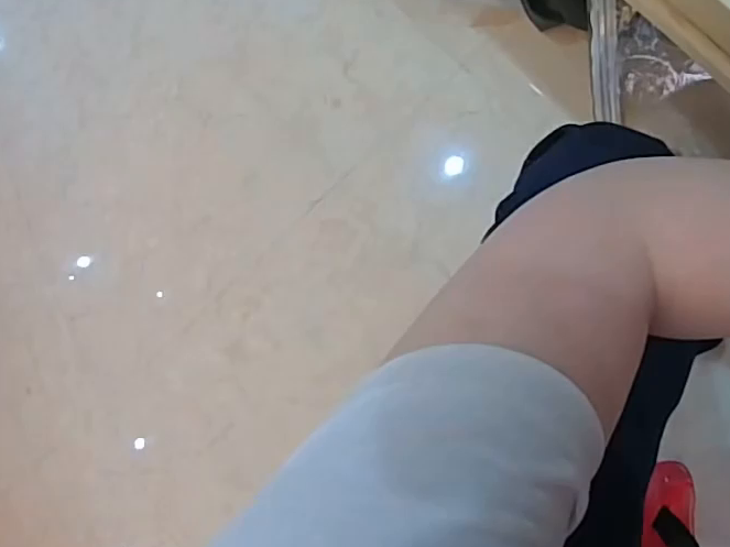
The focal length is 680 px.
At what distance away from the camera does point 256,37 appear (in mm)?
1059

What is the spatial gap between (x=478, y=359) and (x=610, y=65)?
2.192 ft

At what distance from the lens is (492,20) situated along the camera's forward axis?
893mm

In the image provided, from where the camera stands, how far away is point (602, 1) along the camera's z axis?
2.386 ft

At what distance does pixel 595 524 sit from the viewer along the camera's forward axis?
1.151 ft

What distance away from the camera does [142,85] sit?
116.7cm

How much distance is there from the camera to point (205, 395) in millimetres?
1007

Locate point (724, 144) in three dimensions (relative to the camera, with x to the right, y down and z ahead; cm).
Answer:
(44.9, -14.3, 74.5)

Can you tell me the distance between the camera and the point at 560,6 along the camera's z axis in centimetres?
78.7

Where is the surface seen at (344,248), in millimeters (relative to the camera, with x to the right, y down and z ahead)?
(-29, -35, 952)

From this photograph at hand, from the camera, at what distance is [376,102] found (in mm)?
951

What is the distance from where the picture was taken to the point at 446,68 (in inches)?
36.03

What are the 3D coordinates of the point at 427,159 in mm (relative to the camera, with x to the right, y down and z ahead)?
(85, -154, 911)
